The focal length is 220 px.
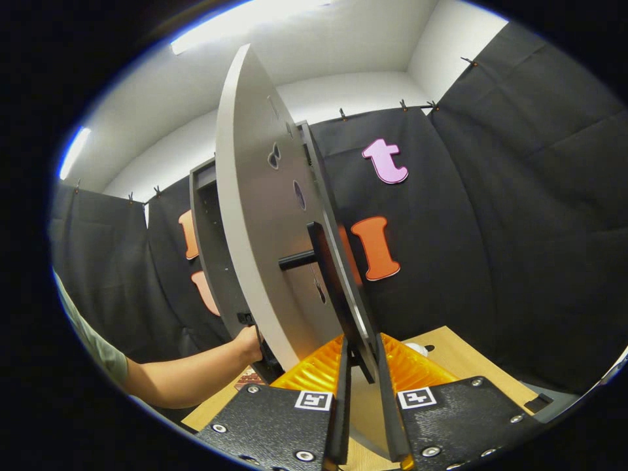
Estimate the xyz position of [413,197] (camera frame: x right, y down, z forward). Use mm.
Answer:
(385, -176, 749)

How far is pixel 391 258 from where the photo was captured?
736mm

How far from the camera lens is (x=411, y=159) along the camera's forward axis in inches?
30.54

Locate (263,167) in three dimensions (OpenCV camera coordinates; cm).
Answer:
(-4.4, -6.3, 16.1)

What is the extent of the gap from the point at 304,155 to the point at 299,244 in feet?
1.069

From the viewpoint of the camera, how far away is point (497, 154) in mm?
513

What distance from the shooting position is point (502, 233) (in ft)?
1.892

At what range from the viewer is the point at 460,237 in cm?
68.4

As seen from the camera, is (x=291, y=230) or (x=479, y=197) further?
(x=479, y=197)

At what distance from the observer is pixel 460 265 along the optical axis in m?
0.670

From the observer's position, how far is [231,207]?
111 mm

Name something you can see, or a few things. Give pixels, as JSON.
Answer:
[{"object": "door handle", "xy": [330, 288]}]

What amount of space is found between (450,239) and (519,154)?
19.15 inches

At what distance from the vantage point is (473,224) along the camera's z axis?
67.5 cm

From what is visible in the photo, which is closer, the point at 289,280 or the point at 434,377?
the point at 434,377

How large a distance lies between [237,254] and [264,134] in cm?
14.5

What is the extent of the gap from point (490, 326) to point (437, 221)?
0.612 meters

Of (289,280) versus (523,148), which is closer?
(289,280)
